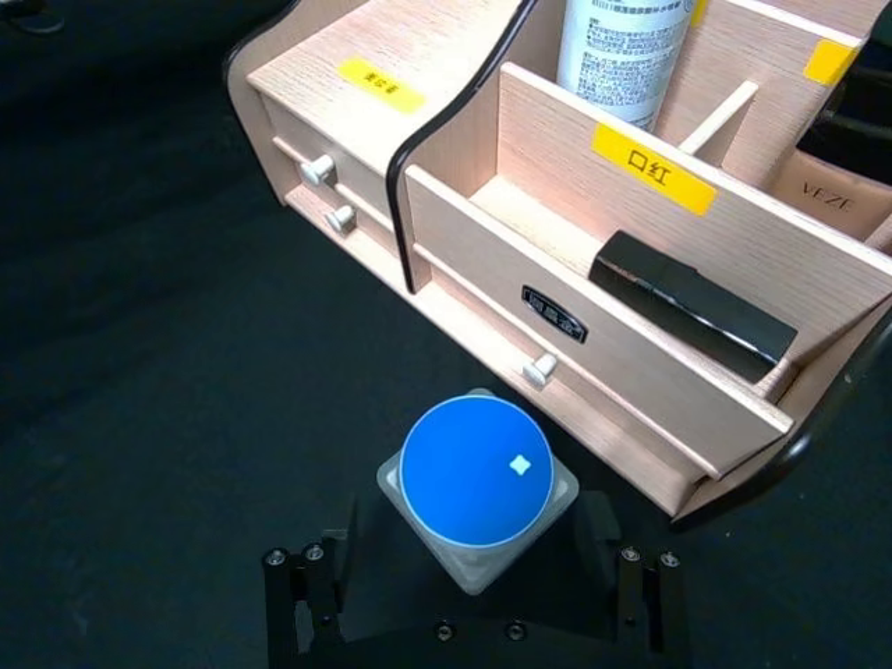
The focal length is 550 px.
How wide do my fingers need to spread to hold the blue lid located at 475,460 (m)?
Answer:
Around 0.05 metres across.
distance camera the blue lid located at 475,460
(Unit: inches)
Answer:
8 inches.
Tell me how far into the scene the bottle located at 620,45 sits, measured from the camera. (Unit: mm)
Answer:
188 millimetres or so.
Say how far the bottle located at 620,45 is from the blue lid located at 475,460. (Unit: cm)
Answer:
Straight line: 15 centimetres.
